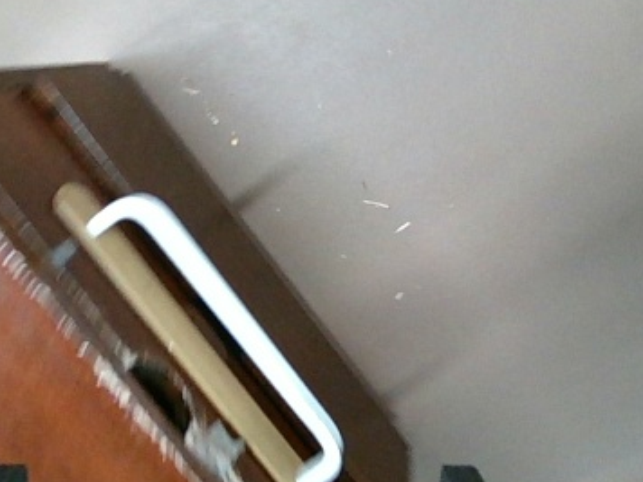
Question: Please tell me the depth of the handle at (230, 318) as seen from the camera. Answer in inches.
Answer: 12.4 inches

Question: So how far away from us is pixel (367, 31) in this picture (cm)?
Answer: 42.7 centimetres

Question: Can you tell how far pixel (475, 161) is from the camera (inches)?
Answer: 17.3 inches

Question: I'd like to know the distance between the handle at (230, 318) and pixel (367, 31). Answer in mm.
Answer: 210 millimetres

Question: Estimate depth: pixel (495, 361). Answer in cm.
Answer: 47.5 centimetres

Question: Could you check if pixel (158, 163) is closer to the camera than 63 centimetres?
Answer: yes

